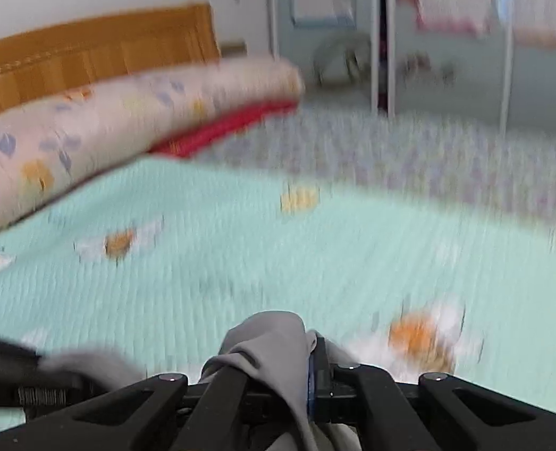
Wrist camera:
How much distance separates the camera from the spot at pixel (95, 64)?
The depth is 1.316 m.

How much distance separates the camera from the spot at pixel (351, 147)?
The depth is 1.174 m.

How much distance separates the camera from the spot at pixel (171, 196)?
The depth is 0.919 m.

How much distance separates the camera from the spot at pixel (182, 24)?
The depth is 1.621 m.

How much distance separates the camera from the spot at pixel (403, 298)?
The depth is 0.555 m.

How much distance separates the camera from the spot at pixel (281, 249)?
The depth is 0.697 m.

